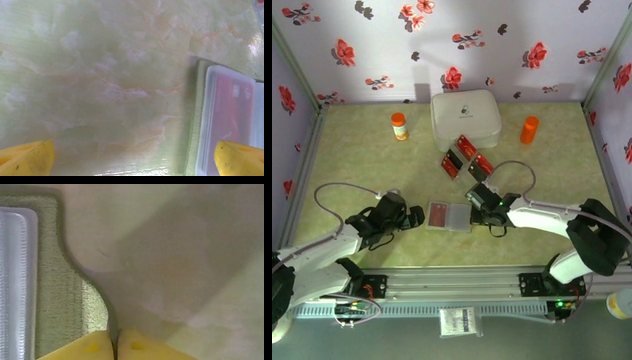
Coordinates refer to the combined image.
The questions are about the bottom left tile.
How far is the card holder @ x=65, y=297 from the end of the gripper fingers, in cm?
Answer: The card holder @ x=65, y=297 is 2.9 centimetres away.
